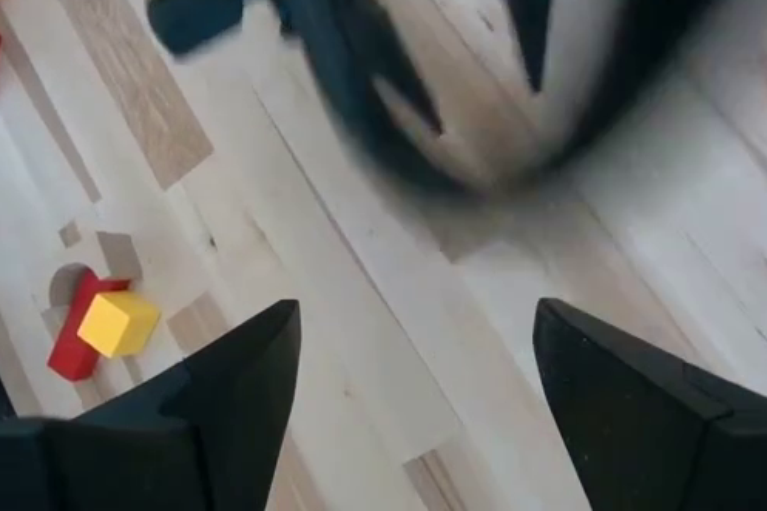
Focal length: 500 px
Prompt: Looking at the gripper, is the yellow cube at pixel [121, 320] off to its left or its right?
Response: left

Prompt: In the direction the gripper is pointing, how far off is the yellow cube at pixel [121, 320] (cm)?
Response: 17.0

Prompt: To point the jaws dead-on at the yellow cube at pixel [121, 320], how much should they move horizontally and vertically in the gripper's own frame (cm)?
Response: 16.3 left; 9.9 down

